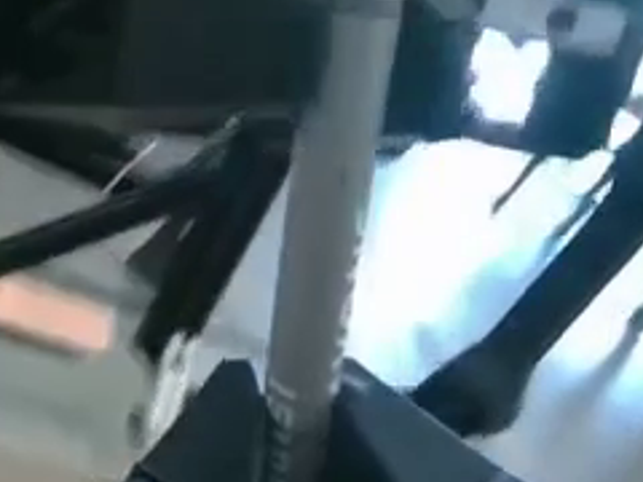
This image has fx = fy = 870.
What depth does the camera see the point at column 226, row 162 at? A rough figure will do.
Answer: 60 cm
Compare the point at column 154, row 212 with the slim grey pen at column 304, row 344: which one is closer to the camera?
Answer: The slim grey pen at column 304, row 344
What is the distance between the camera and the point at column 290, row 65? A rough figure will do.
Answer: 9 cm
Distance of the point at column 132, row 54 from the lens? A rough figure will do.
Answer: 12 cm
